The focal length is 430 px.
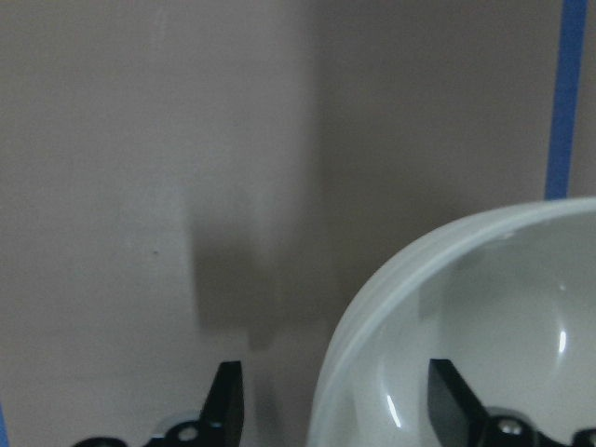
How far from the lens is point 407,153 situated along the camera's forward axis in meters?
0.173

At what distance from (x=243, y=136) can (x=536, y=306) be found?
14.3cm

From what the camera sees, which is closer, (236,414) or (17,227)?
(236,414)

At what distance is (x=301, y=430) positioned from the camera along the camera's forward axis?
19.4cm

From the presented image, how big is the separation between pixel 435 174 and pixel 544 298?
0.072 metres

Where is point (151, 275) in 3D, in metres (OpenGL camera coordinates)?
(-0.060, -0.020, -0.174)

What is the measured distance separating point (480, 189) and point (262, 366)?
118 millimetres

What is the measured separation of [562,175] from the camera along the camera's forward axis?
0.180m

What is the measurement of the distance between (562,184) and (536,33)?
0.062 m

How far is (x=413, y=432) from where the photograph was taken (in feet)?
0.628

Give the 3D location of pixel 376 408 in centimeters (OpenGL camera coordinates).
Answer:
(3.3, -7.8, -18.4)

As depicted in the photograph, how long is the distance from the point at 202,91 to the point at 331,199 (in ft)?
0.212

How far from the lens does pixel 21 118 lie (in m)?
0.159

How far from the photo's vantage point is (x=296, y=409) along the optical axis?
0.191 meters

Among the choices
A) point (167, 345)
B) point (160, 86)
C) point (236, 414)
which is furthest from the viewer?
point (167, 345)

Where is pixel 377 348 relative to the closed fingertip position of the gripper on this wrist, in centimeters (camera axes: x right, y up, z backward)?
(2.0, 0.5, -2.4)

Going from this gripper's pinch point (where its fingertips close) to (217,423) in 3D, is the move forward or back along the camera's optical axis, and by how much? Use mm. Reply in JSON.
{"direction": "back", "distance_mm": 46}

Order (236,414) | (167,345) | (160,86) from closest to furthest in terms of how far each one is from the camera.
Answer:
(236,414) < (160,86) < (167,345)

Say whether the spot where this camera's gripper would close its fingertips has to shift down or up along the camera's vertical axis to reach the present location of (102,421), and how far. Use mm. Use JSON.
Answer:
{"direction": "down", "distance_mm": 27}

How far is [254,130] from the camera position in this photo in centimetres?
16.6

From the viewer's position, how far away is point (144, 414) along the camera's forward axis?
0.611 ft

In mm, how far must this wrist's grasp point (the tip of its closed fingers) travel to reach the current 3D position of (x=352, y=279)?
42

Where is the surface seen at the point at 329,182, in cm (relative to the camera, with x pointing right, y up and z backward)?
(1.1, 1.7, -17.3)

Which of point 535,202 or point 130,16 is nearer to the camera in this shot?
point 130,16

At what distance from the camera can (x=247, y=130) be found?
166 mm

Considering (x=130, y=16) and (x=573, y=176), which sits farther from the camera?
(x=573, y=176)

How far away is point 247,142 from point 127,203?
5.2 cm
